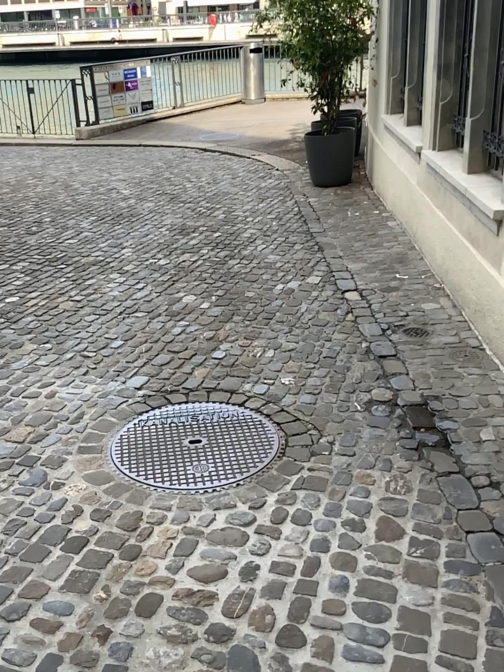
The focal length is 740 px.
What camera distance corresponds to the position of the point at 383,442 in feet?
9.83

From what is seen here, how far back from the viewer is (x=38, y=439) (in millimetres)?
3048

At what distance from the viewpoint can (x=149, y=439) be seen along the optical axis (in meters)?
3.04

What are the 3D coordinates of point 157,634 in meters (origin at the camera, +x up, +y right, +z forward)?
(-0.82, -0.26, 2.02)

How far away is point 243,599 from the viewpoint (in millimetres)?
2151

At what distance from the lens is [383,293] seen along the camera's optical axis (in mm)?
4706

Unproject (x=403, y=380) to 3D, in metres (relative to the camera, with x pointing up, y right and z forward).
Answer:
(-0.21, 0.72, 3.53)

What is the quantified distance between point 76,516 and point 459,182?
3.16m

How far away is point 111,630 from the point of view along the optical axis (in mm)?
2027

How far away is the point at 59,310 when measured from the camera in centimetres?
450

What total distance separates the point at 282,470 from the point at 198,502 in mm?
366

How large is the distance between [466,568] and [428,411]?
103 centimetres

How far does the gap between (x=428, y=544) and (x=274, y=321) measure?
6.86 ft

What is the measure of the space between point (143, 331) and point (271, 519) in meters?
1.89

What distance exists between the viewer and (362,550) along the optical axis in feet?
7.73

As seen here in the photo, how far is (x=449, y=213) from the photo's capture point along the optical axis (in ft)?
14.9

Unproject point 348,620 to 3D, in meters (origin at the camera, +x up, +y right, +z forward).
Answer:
(-0.79, 0.27, 2.07)
